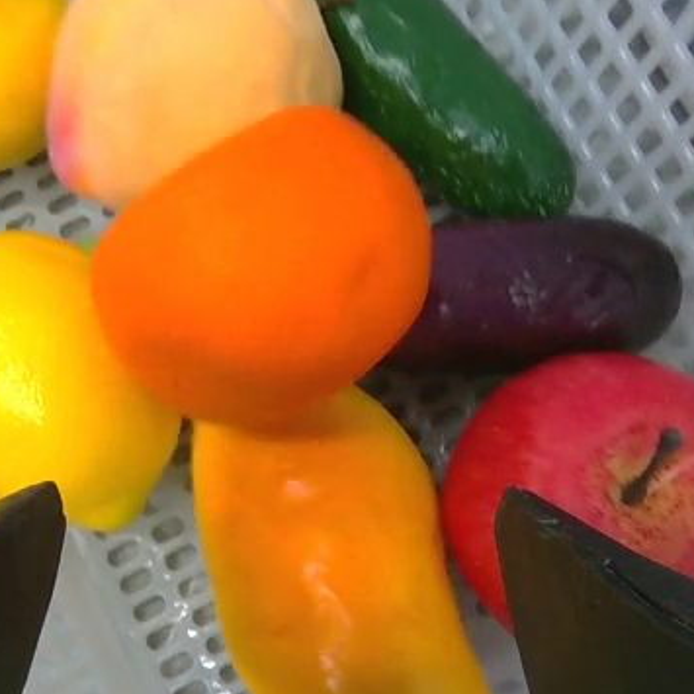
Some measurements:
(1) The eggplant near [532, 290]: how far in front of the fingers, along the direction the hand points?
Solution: Along where the gripper points, the separation between its tips and the eggplant near [532, 290] is 73 mm.
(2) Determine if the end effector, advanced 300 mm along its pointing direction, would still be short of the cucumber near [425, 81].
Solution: nope
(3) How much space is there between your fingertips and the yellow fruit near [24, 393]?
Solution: Straight-line range from the fingertips to the yellow fruit near [24, 393]: 72 mm.
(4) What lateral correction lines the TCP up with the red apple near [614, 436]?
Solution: The TCP must translate sideways to align with the red apple near [614, 436], by 77 mm to the right.
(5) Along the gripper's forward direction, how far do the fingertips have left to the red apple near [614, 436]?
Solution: Along the gripper's pointing direction, the red apple near [614, 436] lies ahead of the fingertips by 28 mm.
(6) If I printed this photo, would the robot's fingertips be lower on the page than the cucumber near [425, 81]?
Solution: Yep.
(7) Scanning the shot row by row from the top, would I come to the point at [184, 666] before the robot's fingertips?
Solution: Nope.
